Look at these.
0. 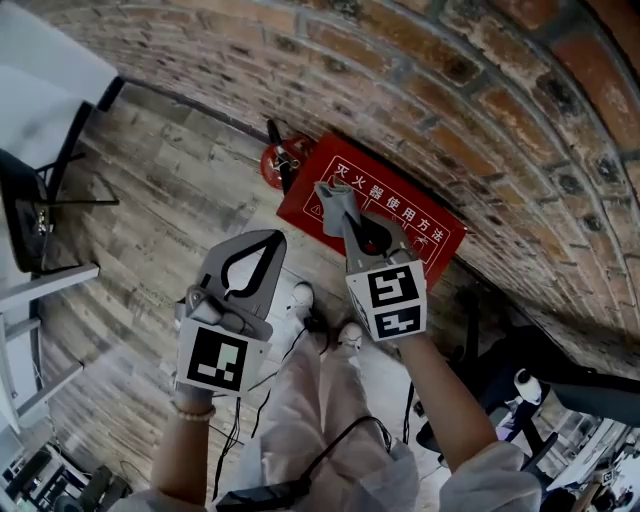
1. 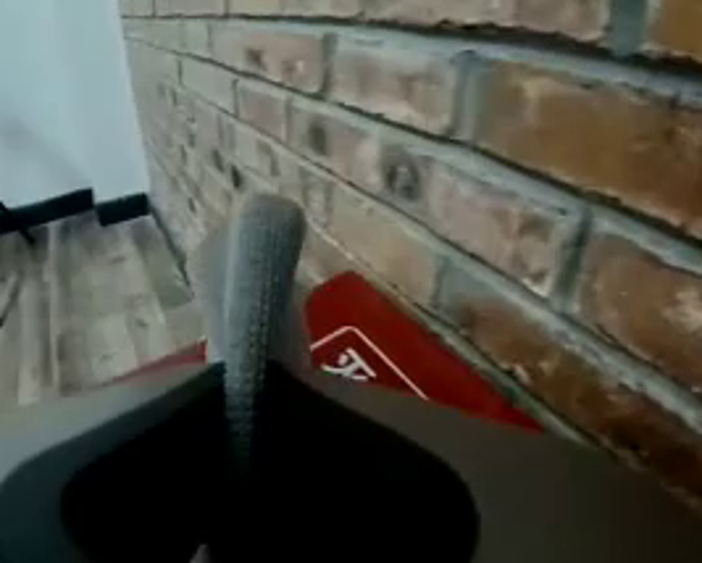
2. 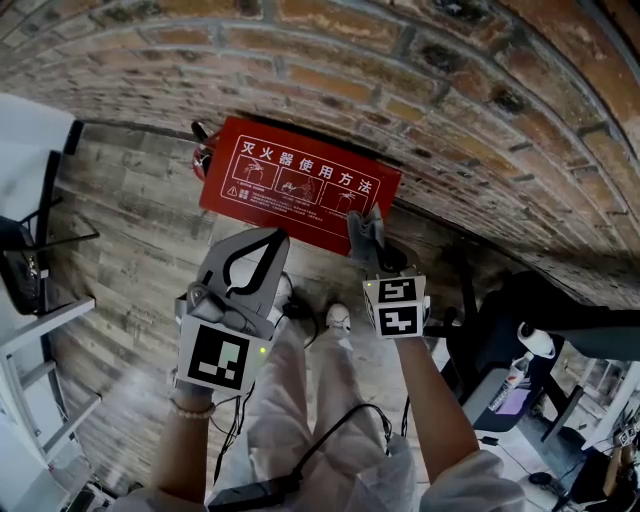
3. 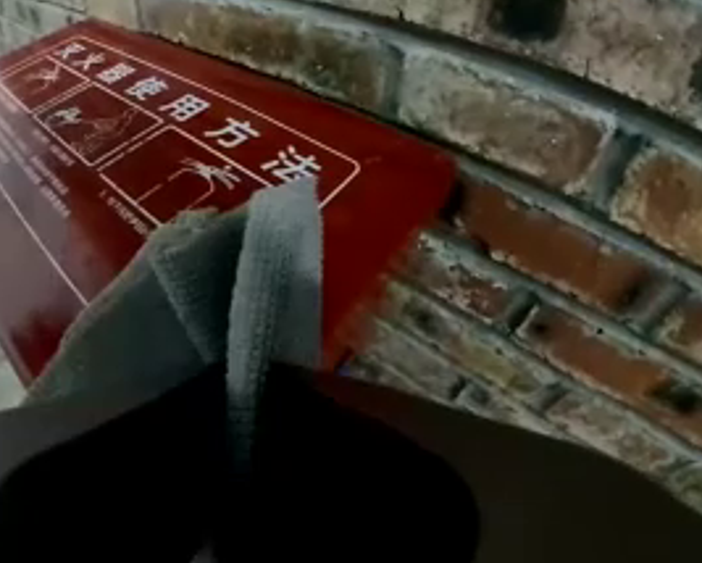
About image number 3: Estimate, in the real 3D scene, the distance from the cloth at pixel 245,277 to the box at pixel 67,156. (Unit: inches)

5.6

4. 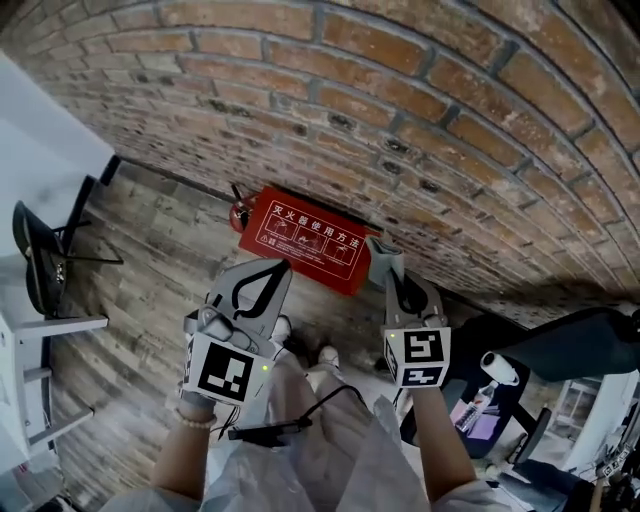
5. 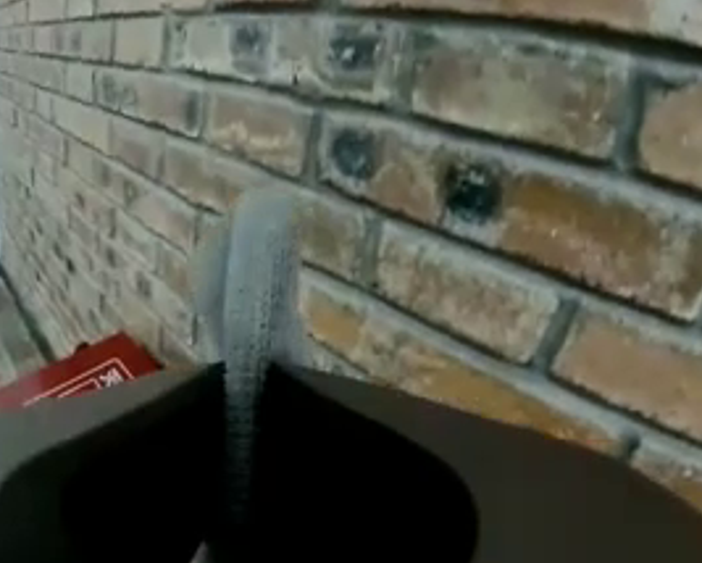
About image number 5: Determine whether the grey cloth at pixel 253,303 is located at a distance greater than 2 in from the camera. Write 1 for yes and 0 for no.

1

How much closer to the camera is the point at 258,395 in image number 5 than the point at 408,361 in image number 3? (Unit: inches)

10.7

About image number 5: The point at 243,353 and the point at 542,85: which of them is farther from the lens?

point at 542,85

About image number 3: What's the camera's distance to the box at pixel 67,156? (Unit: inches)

6.2

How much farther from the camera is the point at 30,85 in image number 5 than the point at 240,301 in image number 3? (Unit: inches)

17.7

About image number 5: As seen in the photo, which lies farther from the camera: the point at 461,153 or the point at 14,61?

point at 14,61

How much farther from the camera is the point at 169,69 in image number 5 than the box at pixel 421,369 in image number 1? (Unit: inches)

3.3

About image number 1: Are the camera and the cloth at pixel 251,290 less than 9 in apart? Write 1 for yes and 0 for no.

1

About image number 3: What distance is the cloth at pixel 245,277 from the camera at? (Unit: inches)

3.8

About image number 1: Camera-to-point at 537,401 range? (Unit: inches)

9.0

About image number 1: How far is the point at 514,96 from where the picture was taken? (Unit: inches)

6.6

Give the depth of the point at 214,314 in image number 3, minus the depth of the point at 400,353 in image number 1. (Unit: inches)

-5.2

